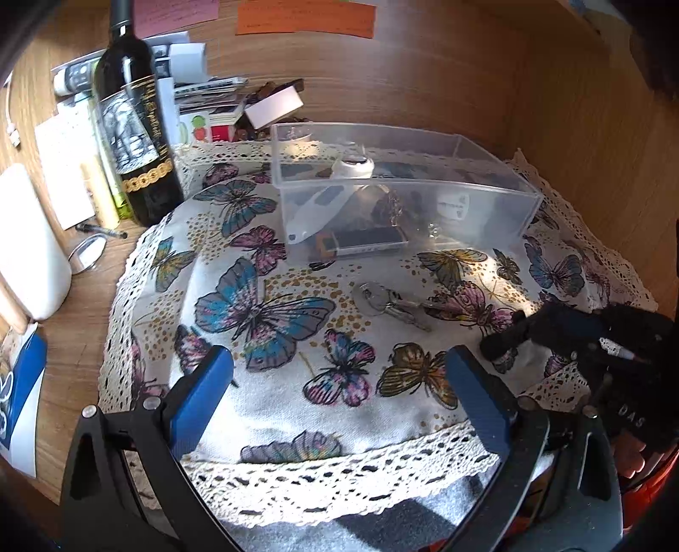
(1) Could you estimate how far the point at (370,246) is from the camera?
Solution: About 21.1 centimetres.
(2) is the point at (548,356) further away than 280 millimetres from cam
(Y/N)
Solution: N.
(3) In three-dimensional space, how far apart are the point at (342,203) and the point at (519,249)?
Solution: About 22.2 centimetres.
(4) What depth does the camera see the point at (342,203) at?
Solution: About 16.9 centimetres.
